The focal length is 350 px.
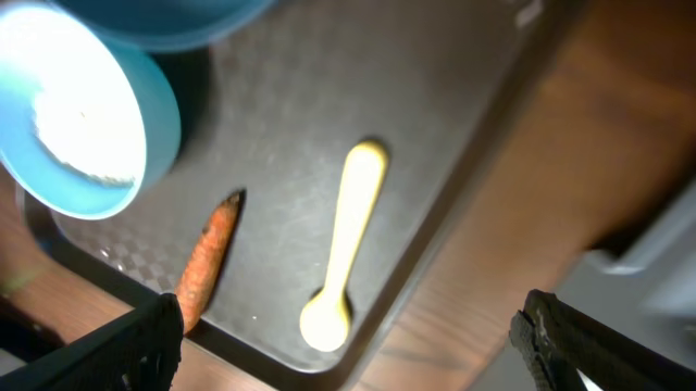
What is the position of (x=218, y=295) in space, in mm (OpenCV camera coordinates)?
(-97, 78, 270)

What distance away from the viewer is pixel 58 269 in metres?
0.305

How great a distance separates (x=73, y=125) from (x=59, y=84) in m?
0.027

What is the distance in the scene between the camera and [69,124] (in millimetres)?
234

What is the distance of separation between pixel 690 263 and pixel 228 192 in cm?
23.8

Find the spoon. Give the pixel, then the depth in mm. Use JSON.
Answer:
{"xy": [347, 235], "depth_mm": 222}

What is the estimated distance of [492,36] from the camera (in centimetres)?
17.0

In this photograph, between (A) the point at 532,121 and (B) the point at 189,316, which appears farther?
(B) the point at 189,316

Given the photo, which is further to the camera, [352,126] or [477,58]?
[352,126]

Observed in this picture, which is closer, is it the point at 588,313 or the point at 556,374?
the point at 556,374

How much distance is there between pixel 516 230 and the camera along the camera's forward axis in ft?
0.653

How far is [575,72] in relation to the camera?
0.168 meters

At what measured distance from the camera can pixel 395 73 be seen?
18.7cm

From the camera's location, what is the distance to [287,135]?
214 millimetres

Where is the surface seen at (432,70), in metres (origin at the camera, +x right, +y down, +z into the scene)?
(0.045, -0.064, 0.182)

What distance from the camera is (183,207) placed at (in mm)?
251

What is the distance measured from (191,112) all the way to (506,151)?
19.0 centimetres

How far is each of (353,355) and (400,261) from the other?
89mm
